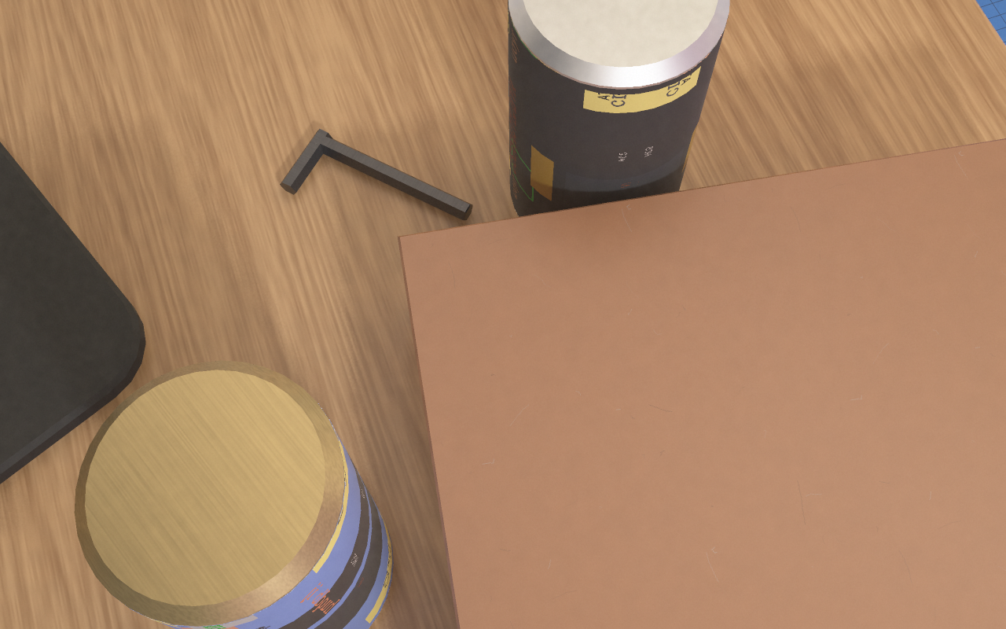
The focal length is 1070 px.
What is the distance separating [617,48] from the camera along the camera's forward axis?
1.006 feet

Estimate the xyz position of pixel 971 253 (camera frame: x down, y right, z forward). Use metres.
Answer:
(-0.020, 0.151, 0.345)

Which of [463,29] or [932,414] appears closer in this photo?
[932,414]

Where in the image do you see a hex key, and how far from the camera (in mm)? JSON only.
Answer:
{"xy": [372, 170], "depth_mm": 425}

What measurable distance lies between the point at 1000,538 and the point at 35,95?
398 mm

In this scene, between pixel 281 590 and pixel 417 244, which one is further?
pixel 417 244

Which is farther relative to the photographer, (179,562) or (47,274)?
(47,274)

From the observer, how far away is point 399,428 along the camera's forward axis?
391 millimetres

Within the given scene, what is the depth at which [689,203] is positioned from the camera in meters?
0.353

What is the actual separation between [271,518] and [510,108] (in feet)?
0.560

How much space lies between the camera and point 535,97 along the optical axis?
1.084ft

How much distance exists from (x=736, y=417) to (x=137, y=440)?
172 millimetres

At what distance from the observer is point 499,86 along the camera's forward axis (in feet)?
1.467

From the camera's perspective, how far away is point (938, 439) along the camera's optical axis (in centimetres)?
32.1

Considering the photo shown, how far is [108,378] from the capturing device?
15.31 inches

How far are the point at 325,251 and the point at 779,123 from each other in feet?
0.627

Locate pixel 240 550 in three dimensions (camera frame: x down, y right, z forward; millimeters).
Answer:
(56, -62, 253)

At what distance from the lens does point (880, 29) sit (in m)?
0.456
